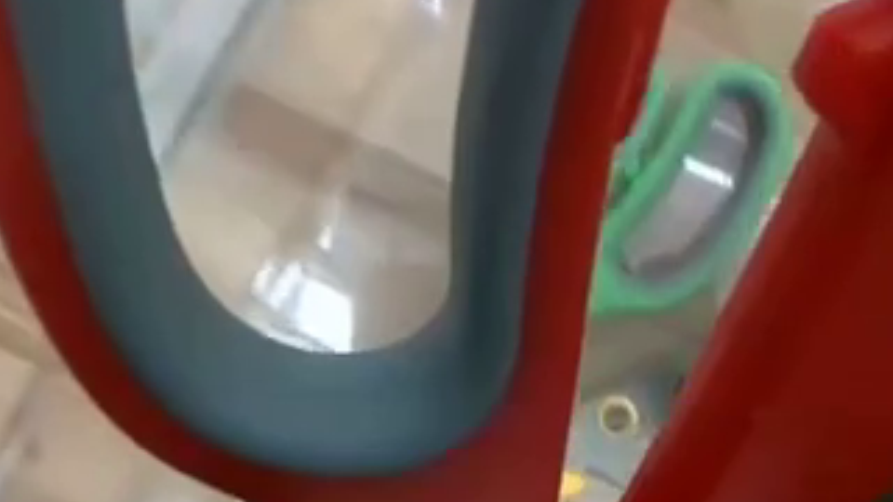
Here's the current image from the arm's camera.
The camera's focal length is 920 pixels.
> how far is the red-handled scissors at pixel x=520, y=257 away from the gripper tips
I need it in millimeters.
58 mm
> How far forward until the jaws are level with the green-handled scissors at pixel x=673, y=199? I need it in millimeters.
150 mm
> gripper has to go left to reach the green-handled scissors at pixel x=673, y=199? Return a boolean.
false
